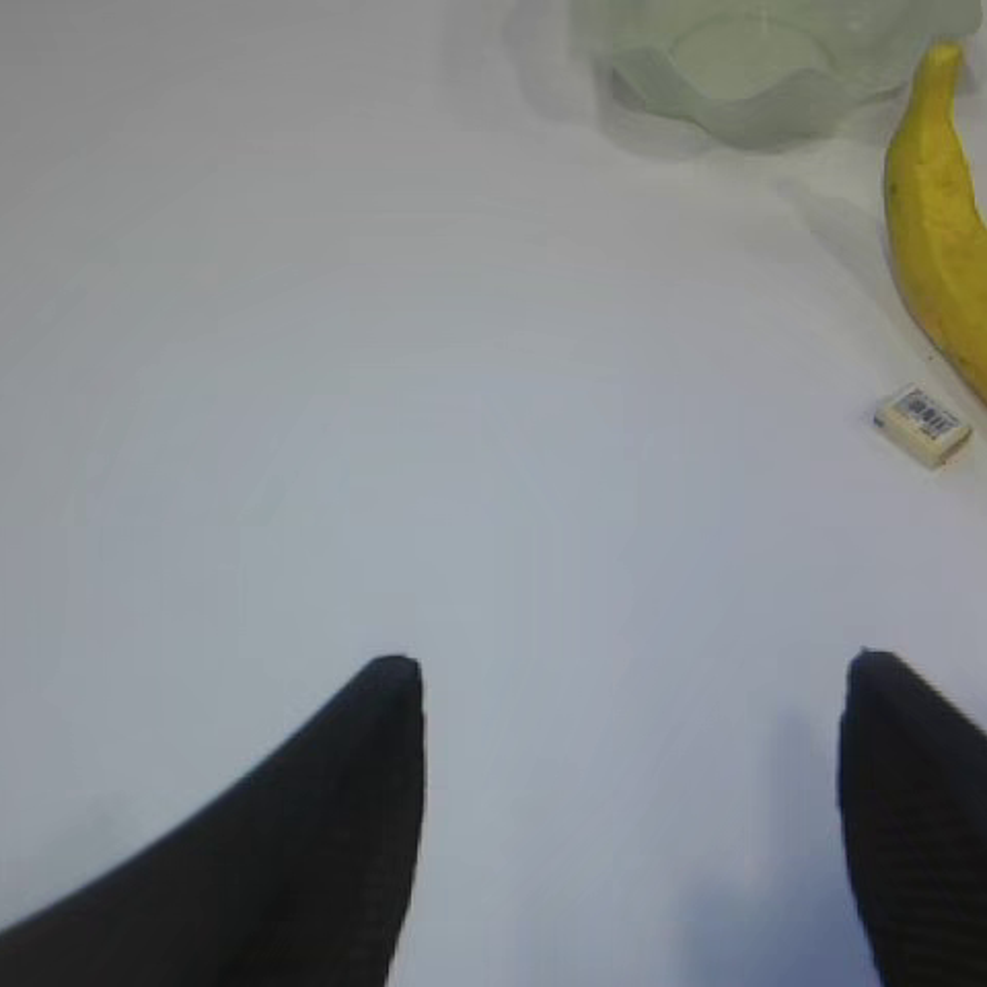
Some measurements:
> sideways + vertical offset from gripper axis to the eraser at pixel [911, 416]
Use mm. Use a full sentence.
The gripper should go 116 mm to the right and 57 mm down.
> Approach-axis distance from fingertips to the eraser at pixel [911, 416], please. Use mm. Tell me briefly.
It's 287 mm.
